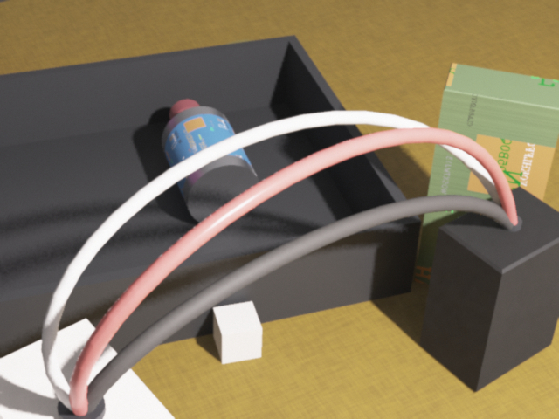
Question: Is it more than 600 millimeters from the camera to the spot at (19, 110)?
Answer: Yes

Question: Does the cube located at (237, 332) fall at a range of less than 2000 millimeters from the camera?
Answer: Yes

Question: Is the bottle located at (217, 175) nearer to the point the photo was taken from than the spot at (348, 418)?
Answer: No

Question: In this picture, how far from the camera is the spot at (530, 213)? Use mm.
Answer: 770

